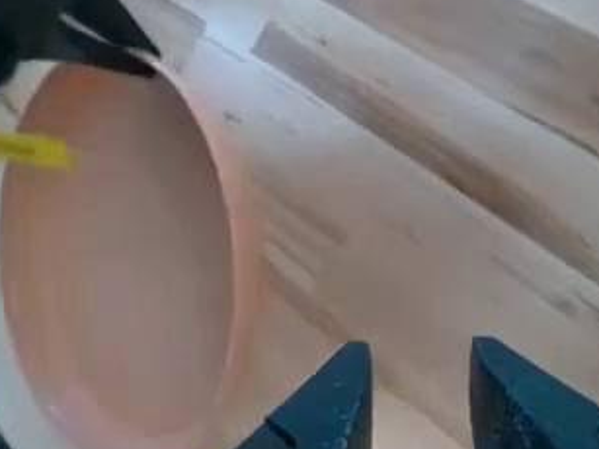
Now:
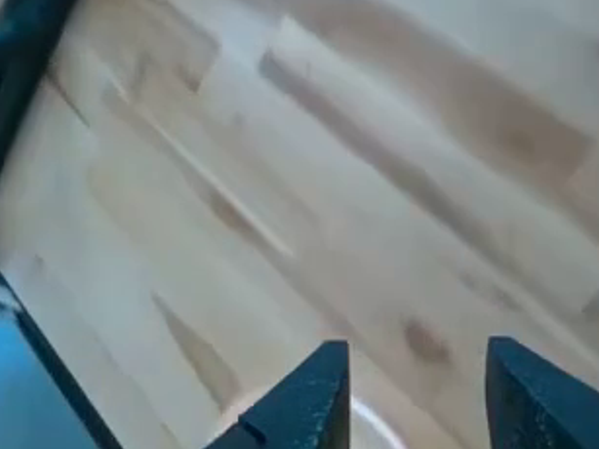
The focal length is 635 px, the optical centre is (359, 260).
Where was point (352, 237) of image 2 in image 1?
[392, 256]
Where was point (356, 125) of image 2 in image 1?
[391, 111]
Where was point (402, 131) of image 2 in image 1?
[457, 114]
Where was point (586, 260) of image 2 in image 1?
out of view
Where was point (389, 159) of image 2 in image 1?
[439, 151]
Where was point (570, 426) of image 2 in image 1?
on the gripper
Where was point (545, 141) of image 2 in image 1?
out of view
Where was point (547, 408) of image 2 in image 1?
on the gripper
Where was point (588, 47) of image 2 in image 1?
out of view
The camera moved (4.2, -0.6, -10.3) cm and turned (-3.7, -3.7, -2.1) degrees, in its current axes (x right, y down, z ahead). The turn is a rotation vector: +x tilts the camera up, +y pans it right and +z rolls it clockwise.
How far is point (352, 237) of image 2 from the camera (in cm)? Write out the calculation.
Same point in image 1: (392, 256)
Lens distortion: small
With the camera's turn undone = (392, 256) rotated by (3.7, 3.7, 2.1) degrees = (434, 217)
Parallax in x = 434 - 352 = 82 px
Pixels from centre = 434 - 359 = 75 px
Depth = (focal length * move right - pixels from centre * move ahead) / parallax = (635 * 4.2 - 75 * (-10.3)) / 82 = (2667 - (-772.5)) / 82 = 3439.5 / 82 = 41.9 cm
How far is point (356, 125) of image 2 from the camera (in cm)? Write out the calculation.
Same point in image 1: (391, 111)
Lens distortion: small
With the camera's turn undone = (391, 111) rotated by (3.7, 3.7, 2.1) degrees = (440, 68)
Parallax in x = 440 - 356 = 84 px
Pixels from centre = 440 - 359 = 81 px
Depth = (focal length * move right - pixels from centre * move ahead) / parallax = (635 * 4.2 - 81 * (-10.3)) / 84 = (2667 - (-834.3)) / 84 = 3501.3 / 84 = 41.7 cm
